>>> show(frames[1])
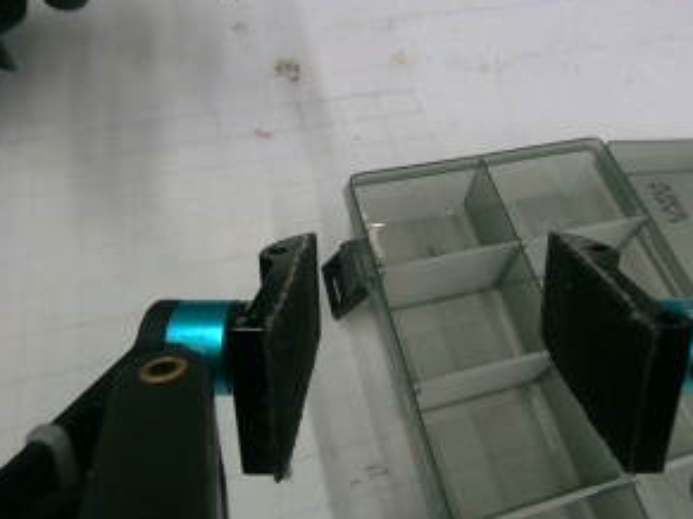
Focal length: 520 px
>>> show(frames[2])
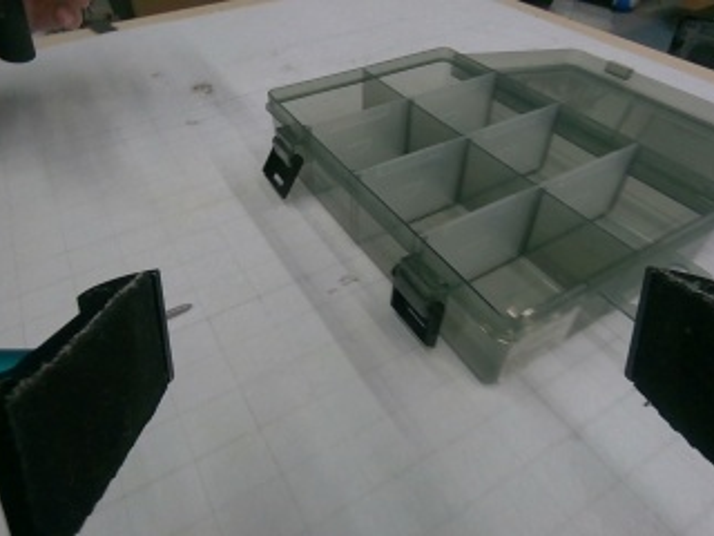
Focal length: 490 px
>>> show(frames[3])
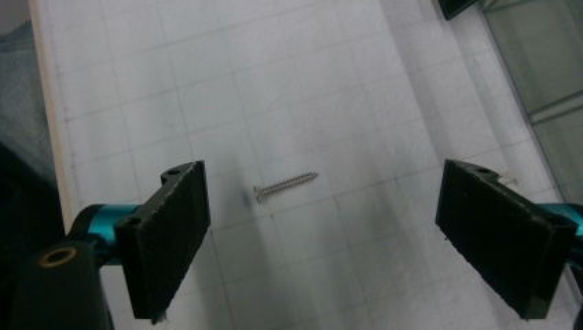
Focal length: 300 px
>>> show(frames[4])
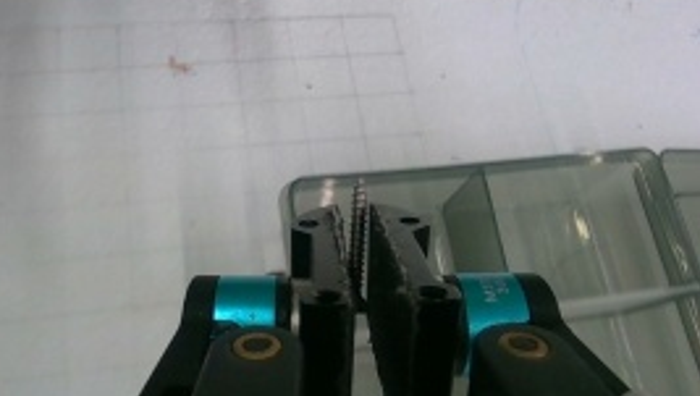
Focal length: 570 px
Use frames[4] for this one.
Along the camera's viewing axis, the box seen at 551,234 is 0.234 m out.
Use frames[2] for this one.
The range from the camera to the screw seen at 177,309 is 0.214 m.
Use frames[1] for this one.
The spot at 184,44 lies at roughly 0.335 m from the camera.
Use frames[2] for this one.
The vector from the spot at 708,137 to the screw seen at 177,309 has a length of 0.331 m.
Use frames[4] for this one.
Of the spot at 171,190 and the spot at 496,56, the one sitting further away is the spot at 496,56.
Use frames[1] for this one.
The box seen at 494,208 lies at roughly 0.237 m from the camera.
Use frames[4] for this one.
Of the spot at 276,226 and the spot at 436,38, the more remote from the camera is the spot at 436,38.
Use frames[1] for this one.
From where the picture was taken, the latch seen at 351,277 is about 0.221 m away.
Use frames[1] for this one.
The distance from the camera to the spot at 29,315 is 0.239 m.
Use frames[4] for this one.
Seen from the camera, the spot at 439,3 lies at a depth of 0.271 m.
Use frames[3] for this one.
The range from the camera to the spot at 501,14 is 0.118 m.
